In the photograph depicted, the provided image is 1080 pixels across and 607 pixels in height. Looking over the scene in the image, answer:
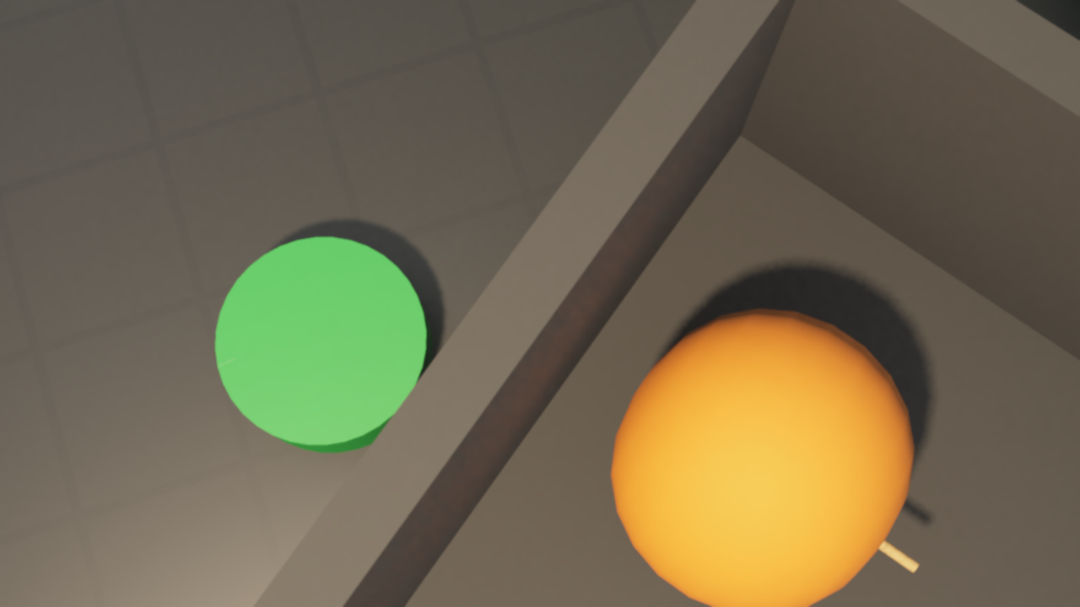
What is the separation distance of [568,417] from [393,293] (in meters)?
0.056

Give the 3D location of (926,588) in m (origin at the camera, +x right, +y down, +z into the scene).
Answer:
(0.099, 0.073, 0.371)

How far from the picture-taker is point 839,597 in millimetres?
371

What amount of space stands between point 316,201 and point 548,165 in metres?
0.064

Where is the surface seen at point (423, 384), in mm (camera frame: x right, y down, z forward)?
(-21, 15, 264)

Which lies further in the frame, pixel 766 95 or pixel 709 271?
pixel 709 271

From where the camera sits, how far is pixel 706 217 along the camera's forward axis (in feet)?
1.281

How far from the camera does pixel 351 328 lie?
1.203ft

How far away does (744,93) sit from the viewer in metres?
0.331

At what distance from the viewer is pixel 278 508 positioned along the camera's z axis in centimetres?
37.9

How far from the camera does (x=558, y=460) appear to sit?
0.378 metres

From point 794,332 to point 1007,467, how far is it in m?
0.091

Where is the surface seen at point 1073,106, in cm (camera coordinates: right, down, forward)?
(10.0, -3.7, 27.3)

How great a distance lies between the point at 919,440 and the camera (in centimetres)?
37.8

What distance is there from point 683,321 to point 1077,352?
0.335 feet

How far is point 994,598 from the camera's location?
1.214ft

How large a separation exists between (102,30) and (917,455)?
0.250 m

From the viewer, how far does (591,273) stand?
28.2 cm
